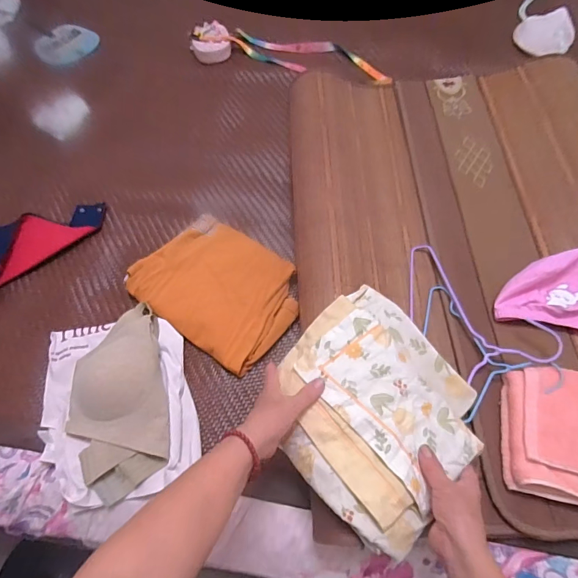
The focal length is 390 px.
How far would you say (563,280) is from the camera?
647mm

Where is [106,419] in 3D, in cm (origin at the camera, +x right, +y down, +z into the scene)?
(-27.4, 19.6, 57.9)

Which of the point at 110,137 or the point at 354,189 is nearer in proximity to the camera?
the point at 354,189

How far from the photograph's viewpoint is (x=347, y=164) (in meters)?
0.756

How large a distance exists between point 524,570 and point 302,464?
1.122ft

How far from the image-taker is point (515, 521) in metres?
0.510

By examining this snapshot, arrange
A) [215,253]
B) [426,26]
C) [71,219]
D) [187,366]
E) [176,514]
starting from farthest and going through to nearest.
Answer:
[426,26]
[71,219]
[215,253]
[187,366]
[176,514]

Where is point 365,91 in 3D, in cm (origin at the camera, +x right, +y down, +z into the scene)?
(18.0, -46.3, 90.5)

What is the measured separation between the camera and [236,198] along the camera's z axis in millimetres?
828

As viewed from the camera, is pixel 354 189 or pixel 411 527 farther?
pixel 354 189

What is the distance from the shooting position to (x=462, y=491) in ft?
1.417

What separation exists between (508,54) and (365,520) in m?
1.115

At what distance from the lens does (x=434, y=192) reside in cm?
77.3

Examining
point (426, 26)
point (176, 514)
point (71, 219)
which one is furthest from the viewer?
point (426, 26)

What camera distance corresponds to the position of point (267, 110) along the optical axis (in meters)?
0.923

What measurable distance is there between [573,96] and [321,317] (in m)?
0.752

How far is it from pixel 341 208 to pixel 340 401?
35.1 cm

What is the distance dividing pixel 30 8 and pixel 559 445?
161.5 cm

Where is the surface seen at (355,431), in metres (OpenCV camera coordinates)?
(0.084, 0.179, 0.487)

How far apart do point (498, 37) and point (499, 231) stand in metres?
0.626

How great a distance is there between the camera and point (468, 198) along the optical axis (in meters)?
0.759

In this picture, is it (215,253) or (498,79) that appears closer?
(215,253)

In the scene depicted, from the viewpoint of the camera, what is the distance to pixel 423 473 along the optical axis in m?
0.466
